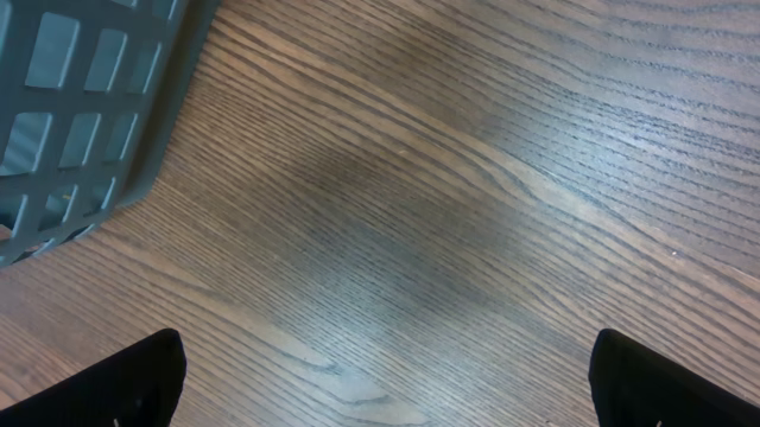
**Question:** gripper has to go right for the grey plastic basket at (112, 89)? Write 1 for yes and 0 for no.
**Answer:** 0

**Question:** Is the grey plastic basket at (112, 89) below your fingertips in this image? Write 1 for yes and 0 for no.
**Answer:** 0.

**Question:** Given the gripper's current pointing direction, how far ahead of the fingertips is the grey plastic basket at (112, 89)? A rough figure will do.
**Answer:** 4 in.

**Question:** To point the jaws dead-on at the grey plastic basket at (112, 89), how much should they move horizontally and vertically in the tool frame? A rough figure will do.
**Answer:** 5 in to the left, then 2 in up.

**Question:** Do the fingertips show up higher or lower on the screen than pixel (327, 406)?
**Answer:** Higher.

